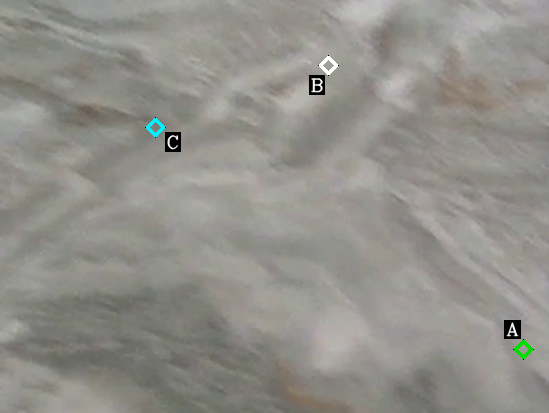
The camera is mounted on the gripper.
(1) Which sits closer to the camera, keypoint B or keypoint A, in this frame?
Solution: keypoint A
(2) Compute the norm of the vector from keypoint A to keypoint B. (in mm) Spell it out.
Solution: ninety-eight millimetres
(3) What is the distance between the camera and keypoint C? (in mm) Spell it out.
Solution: two hundred twelve millimetres
